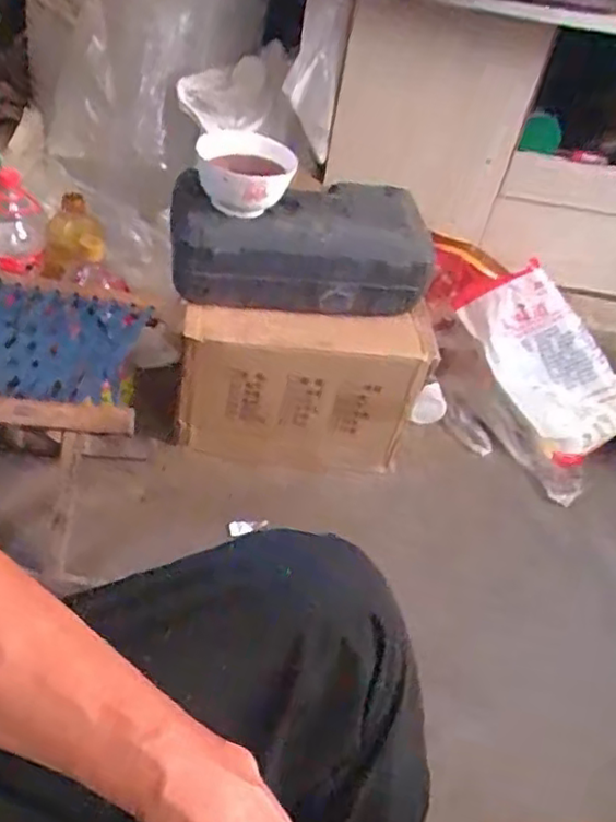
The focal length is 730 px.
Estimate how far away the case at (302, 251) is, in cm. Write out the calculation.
Edges: (170, 234), (435, 256)
Real span: about 36.5 cm
Span in the image = sqrt((435 - 170)^2 + (256 - 234)^2) = 266 px
Depth = focal length * real span / span in the image = 730 * 36.5 / 266 = 100.2 cm
